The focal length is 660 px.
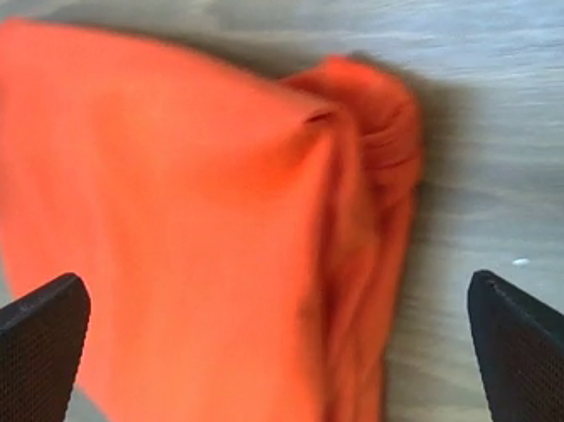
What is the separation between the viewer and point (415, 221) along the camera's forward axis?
0.230 m

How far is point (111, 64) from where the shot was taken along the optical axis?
10.36 inches

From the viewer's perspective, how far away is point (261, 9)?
9.87 inches

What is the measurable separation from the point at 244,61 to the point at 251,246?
0.081 m

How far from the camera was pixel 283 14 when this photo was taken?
0.244m

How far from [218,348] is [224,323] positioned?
0.50 inches

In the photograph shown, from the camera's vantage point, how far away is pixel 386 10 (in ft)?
0.712

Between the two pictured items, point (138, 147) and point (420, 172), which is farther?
point (138, 147)

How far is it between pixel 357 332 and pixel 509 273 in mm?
54

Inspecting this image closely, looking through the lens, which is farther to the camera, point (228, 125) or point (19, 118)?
point (19, 118)

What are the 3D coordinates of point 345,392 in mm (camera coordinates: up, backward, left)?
(-62, -228, -22)

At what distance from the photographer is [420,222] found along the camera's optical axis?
9.02 inches

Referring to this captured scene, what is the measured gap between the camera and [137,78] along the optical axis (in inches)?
9.81

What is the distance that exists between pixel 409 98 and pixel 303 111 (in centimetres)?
3.9

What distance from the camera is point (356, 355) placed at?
0.228m

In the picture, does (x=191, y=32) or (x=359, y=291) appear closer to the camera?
(x=359, y=291)

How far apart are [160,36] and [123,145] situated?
0.199 feet

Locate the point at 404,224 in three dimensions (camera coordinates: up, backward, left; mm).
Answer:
(-4, -220, -41)

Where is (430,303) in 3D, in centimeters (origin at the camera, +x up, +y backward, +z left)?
(-3.3, -23.5, -5.3)

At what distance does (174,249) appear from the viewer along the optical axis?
26.5 centimetres

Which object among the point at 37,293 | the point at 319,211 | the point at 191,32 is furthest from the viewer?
the point at 191,32

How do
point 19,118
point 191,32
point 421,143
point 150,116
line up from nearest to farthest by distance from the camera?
point 421,143
point 150,116
point 191,32
point 19,118
